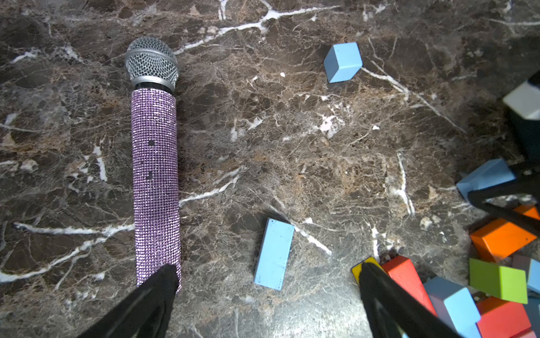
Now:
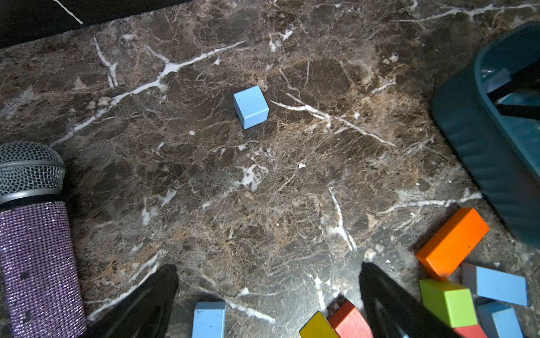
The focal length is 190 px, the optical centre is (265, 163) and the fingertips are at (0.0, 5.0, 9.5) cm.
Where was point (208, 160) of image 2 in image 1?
[293, 101]
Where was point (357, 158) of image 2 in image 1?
[428, 134]
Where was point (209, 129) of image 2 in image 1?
[298, 75]
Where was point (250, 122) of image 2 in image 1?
[338, 77]
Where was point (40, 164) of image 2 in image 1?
[170, 60]
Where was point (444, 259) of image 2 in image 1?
[500, 242]
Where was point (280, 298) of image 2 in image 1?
[339, 235]
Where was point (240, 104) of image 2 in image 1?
[337, 54]
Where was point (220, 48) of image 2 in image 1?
[318, 7]
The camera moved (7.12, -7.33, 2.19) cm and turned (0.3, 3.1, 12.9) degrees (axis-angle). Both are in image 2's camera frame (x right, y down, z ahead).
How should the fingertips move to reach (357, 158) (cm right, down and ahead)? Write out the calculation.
Same point in image 1: (428, 134)
Lens distortion: small
Corrected for the turn = (428, 134) rotated by (-0.3, -3.1, -12.9) degrees = (401, 103)
Disparity in y = 103 - 158 = -55 px
Pixels from centre = 103 - 163 = -60 px
Depth = (focal length * move down - pixels from centre * move ahead) / disparity = (190 * (-7.33) - (-60) * 2.19) / (-55) = (-1392.7 - (-131.4)) / (-55) = -1261.3 / (-55) = 22.9 cm
Right of the camera = (x - centre x) * depth / focal length = (357 - 265) * 22.9 / 190 = 11.1 cm
Down from the camera = (y - centre y) * depth / focal length = (158 - 163) * 22.9 / 190 = -0.6 cm
Offset = (right, down, depth) - fingertips = (11.1, -0.6, 22.9) - (0.0, 5.0, 9.5) = (11.1, -5.6, 13.4) cm
Is that point where the fingertips would close? no
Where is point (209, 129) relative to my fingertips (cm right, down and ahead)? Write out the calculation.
Same point in image 1: (298, 75)
Lens distortion: small
Corrected for the turn = (298, 75) rotated by (-0.3, -3.1, -12.9) degrees = (267, 73)
Disparity in x = 267 - 209 = 58 px
Pixels from centre = 267 - 265 = 2 px
Depth = (focal length * move right - pixels from centre * move ahead) / disparity = (190 * 7.12 - 2 * 2.19) / 58 = (1352.8 - 4.38) / 58 = 1348.42 / 58 = 23.2 cm
Right of the camera ≈ -6.9 cm
Down from the camera ≈ -4.0 cm
Offset = (right, down, depth) - fingertips = (-6.9, -4.0, 23.2) - (0.0, 5.0, 9.5) = (-6.9, -9.0, 13.7) cm
Is that point where the fingertips would close? no
